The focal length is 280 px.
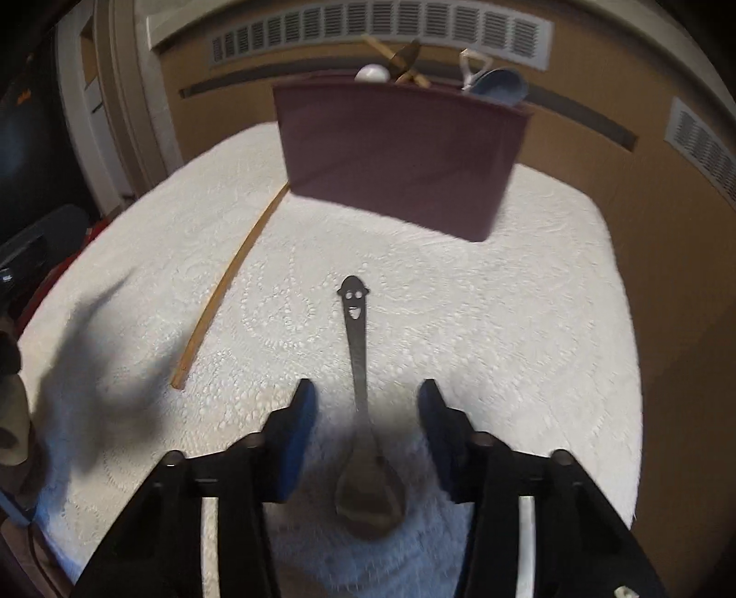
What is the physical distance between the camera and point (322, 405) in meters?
0.122

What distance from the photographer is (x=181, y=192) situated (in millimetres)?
252

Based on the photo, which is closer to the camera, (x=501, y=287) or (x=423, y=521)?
(x=423, y=521)

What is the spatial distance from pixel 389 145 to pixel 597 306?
186 millimetres

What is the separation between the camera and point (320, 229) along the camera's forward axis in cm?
19.8

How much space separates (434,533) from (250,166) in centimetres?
35.6

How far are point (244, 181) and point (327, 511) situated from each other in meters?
0.292

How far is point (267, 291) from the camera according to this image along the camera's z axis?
162 mm

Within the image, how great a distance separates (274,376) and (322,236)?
106mm

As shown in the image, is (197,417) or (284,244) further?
(284,244)

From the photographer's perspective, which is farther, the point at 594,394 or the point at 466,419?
the point at 594,394

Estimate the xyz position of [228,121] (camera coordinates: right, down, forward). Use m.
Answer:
(-0.285, -0.394, 0.436)

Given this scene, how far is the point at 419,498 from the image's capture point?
9.6cm

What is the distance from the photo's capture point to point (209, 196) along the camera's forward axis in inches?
9.36

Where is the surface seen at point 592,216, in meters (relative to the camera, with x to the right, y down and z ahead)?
(0.264, -0.112, 0.238)

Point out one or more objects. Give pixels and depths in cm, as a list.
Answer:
- white textured cloth (528, 294): 16.2 cm
- maroon box (395, 156): 16.5 cm
- metal spoon (361, 414): 11.9 cm
- grey-blue spoon (498, 86): 14.3 cm
- white spoon (371, 74): 12.9 cm

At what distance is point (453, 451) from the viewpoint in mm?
72

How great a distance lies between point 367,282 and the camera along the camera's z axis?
166 millimetres
